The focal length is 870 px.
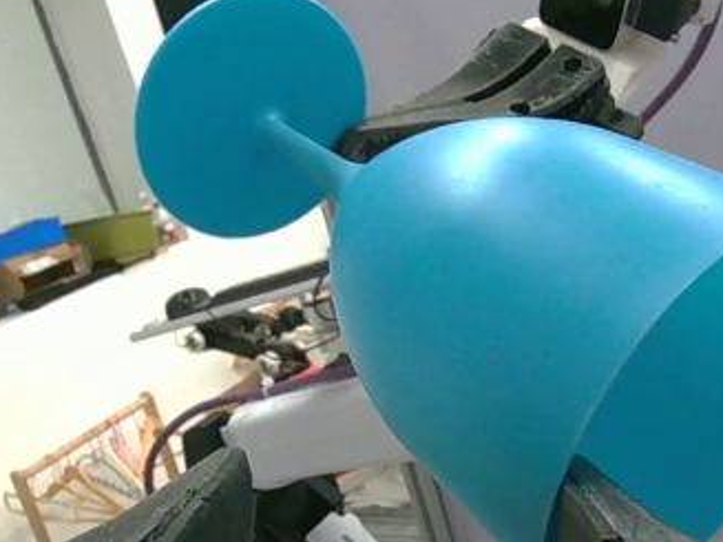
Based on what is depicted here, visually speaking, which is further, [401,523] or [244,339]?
[244,339]

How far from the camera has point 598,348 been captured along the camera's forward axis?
0.405 feet

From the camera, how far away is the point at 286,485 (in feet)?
1.852

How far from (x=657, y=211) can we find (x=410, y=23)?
0.647m

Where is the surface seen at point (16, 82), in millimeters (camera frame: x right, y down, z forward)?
(-1241, -670, 3323)

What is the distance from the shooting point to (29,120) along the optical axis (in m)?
3.354

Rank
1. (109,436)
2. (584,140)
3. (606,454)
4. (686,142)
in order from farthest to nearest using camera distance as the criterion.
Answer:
(109,436) → (686,142) → (606,454) → (584,140)

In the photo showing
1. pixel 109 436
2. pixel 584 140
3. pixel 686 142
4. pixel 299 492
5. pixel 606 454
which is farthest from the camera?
pixel 109 436

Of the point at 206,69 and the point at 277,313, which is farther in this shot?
the point at 277,313

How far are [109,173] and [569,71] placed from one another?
3.397 meters

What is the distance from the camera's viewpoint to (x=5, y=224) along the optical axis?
323.6 cm

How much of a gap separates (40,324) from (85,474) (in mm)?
508

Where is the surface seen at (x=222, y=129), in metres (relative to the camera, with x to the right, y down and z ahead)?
(-0.050, -0.050, 0.326)

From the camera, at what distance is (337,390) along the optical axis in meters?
0.512

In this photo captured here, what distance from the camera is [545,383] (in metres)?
0.128

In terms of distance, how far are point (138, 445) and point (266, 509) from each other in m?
2.411

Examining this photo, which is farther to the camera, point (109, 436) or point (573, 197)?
point (109, 436)

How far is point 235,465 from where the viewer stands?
13.9 cm

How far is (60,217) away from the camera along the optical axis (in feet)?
11.177

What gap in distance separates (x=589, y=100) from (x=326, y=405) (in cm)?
24.8

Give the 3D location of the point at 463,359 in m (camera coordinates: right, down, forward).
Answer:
(0.017, 0.015, 0.142)

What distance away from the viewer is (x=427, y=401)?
14.9cm

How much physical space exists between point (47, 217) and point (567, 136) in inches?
134.90
